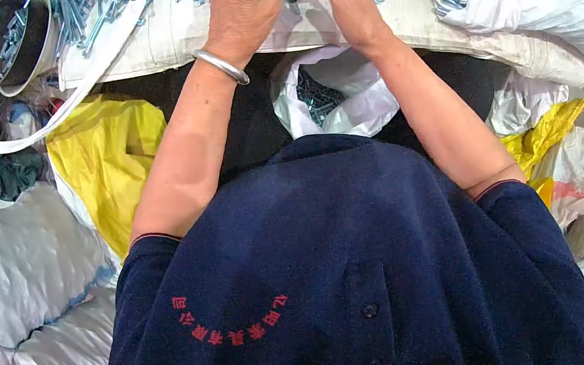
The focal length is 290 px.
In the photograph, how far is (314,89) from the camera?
32.03 inches

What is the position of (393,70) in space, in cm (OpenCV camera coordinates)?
(10.8, -11.7, 27.5)

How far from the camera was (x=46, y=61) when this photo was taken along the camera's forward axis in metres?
0.332

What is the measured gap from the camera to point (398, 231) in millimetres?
235

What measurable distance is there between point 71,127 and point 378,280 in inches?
24.72

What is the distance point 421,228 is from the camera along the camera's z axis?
0.234m

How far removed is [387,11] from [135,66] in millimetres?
381

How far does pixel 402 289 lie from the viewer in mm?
209

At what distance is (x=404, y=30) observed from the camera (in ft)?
1.154

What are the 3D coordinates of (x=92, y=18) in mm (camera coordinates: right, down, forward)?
(-334, -257, 331)

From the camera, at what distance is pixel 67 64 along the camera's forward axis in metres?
0.351

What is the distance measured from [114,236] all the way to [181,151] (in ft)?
1.098

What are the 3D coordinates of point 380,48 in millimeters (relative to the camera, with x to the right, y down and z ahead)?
(94, -139, 268)

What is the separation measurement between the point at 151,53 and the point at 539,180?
776mm

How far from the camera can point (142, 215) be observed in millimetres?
289

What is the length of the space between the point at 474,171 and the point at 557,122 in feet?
1.983

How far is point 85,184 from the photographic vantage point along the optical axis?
45.2 centimetres

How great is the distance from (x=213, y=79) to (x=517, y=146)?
0.818m

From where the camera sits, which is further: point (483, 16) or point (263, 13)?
point (483, 16)
